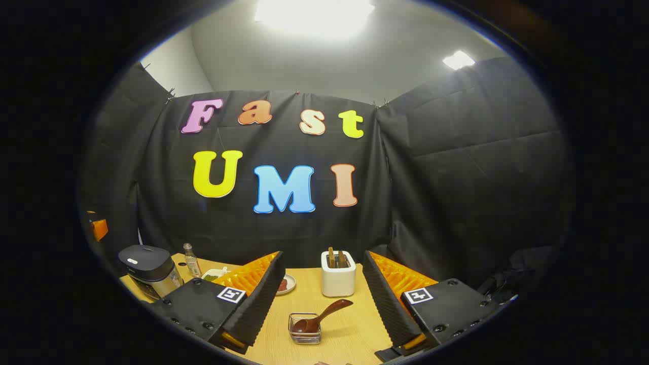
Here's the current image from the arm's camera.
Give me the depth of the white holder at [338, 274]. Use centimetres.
Somewhere near 47.8 centimetres.

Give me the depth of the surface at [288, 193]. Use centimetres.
Somewhere near 97.8 centimetres.

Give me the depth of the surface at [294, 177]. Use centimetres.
Somewhere near 100.9 centimetres.

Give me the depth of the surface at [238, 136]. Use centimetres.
Somewhere near 93.4 centimetres.

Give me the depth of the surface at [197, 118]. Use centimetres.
Somewhere near 83.4 centimetres.

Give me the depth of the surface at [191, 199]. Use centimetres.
Somewhere near 74.8 centimetres.

